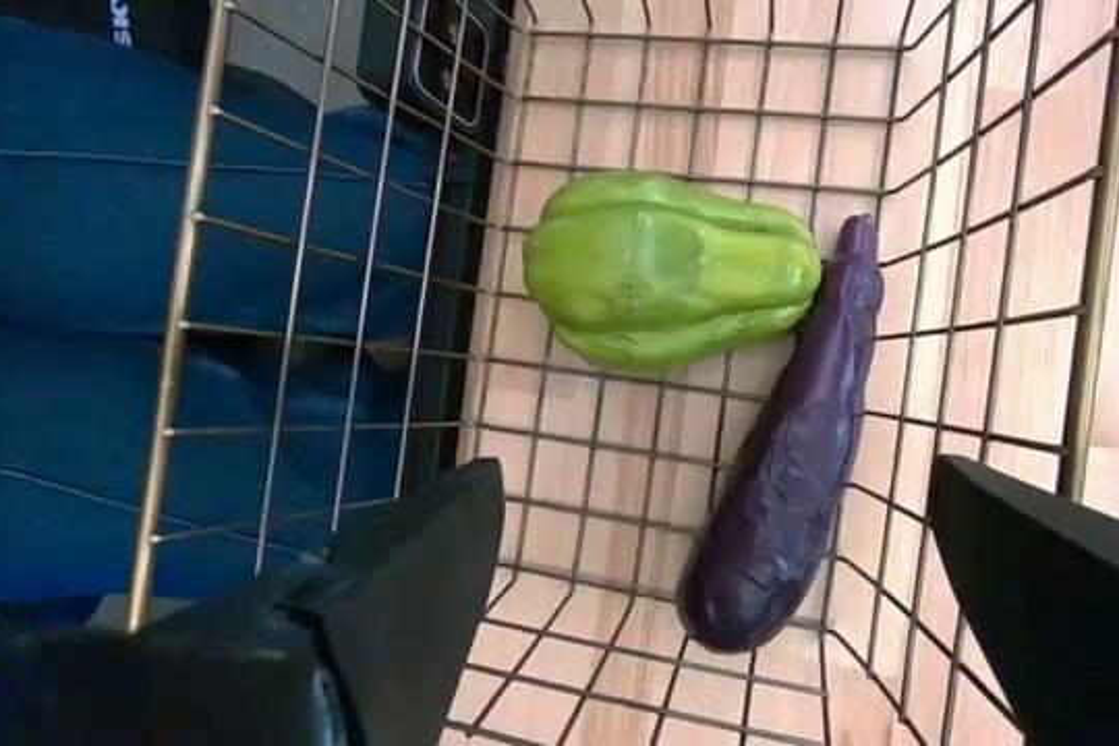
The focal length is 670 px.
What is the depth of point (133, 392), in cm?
38.9
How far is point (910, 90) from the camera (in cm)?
26.0
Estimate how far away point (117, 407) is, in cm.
38.7
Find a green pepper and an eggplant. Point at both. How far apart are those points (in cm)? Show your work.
Green pepper: at (666, 272), depth ≈ 22.0 cm
Eggplant: at (790, 475), depth ≈ 22.7 cm
Offset across the image ≈ 8.0 cm
Depth offset = 22.7 - 22.0 = 0.7 cm
Straight-line distance = sqrt(offset across the image^2 + depth offset^2) = sqrt(8.0^2 + 0.7^2) = 8.0 cm
